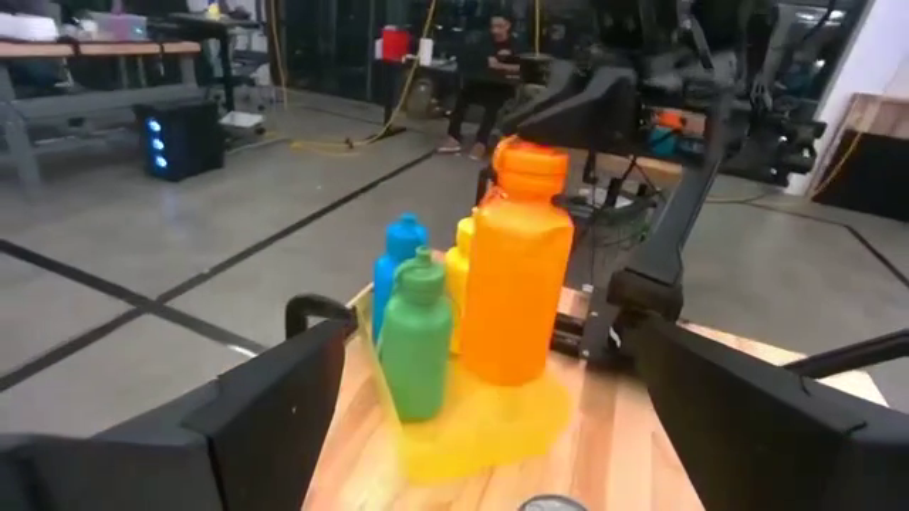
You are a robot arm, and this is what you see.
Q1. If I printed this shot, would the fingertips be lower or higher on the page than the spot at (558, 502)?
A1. Higher.

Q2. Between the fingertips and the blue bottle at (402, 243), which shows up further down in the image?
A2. The fingertips.

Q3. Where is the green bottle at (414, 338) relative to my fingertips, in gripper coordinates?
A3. 5.5 cm to the left, 17.4 cm down and 30.8 cm forward.

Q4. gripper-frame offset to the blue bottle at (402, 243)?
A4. 7.4 cm to the left, 10.5 cm down and 40.3 cm forward.

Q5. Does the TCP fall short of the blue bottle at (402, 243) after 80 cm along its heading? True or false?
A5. False.

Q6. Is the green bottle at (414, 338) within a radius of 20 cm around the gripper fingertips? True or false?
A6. False.

